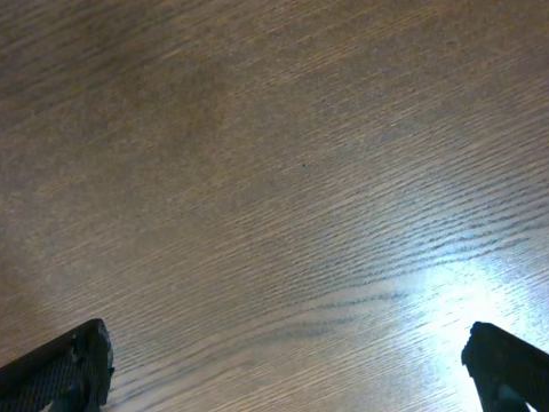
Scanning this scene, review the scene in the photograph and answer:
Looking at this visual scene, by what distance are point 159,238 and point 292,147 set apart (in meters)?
0.085

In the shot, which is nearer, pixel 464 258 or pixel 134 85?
pixel 134 85

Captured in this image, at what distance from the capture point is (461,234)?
0.204m

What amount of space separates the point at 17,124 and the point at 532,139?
0.266m

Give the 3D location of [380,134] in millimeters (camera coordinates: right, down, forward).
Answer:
(55, -37, 192)

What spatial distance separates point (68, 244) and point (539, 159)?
258mm

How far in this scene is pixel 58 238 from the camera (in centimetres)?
19.8

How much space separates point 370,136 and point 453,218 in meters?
0.066

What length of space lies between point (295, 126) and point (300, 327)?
0.370ft

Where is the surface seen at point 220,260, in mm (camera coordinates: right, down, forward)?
(-29, 29, 203)

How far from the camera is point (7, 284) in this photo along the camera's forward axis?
7.96 inches

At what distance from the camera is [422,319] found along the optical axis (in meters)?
0.214

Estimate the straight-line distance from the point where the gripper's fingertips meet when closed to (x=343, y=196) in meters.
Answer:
0.115

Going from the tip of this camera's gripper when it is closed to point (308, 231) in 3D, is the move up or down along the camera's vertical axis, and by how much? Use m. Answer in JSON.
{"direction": "up", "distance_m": 0.021}

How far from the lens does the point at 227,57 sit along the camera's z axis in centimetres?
18.2

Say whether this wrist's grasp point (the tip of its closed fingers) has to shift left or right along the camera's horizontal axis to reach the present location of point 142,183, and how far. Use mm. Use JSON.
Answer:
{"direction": "left", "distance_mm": 71}

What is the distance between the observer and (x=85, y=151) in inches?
7.45

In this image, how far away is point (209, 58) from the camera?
0.182 meters

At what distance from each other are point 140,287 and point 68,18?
0.453 ft

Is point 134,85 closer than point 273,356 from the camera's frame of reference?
Yes

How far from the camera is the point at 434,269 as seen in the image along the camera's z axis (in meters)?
0.207

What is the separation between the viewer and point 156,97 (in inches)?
7.28

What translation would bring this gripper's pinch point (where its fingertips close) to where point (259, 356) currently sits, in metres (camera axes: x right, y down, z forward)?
(-0.012, 0.053, 0.120)

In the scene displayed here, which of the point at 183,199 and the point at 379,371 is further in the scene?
the point at 379,371

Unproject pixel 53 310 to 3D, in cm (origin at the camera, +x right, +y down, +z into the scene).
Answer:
(-12.1, 5.7, 20.6)
